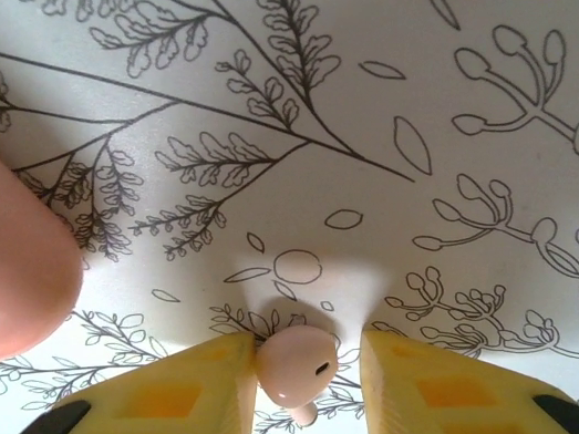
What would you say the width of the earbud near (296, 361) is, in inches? I'd say 0.6 inches.
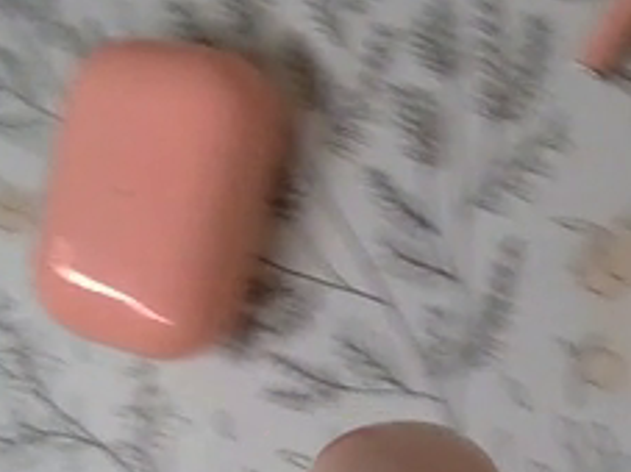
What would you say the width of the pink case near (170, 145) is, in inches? I'd say 1.7 inches.
